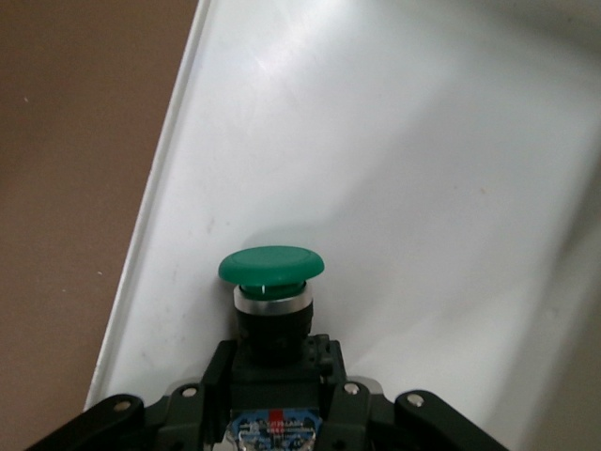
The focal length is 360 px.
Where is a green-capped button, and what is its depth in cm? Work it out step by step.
Pixel: (268, 268)
Opposite edges: (219, 272), (320, 272)
Size in pixels = 320 − 219 = 101 px
Actual size ≈ 3.6 cm
Distance = focal length × actual size / size in pixels = 360 × 3.6 / 101 = 12.8 cm
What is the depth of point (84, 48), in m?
0.205
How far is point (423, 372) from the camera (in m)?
0.175
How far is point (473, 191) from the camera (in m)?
0.164
